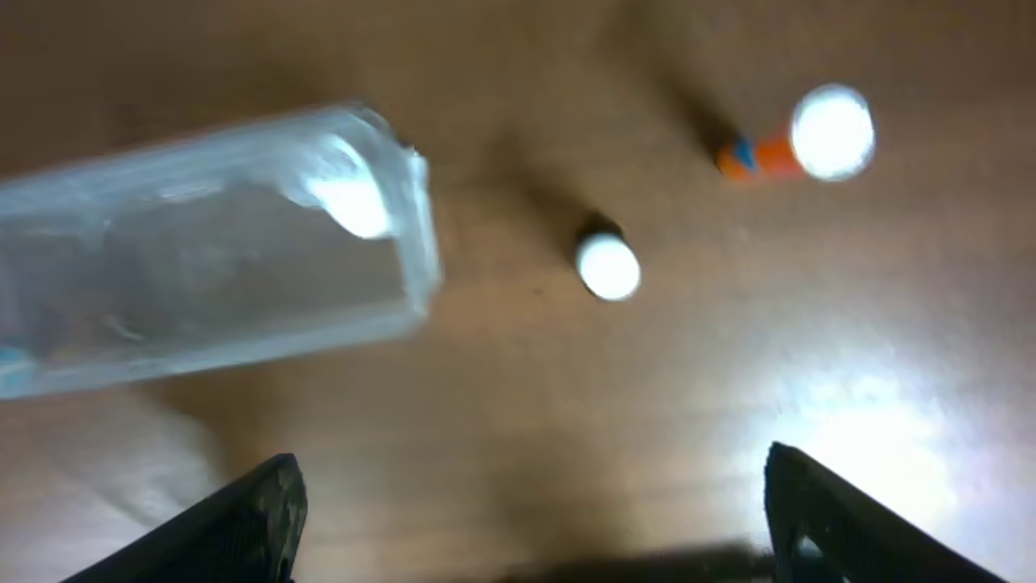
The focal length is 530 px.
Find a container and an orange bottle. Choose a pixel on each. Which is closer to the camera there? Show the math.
Container: pixel (162, 258), depth ≈ 42.8 cm
Orange bottle: pixel (803, 138), depth ≈ 23.9 cm
Depths: 23.9 < 42.8
Closer to the camera: orange bottle
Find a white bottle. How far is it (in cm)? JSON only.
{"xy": [350, 185], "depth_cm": 29.0}
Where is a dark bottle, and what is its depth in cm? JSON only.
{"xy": [607, 264], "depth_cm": 27.9}
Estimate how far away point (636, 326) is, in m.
0.395
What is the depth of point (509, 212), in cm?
39.2
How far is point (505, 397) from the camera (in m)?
0.414
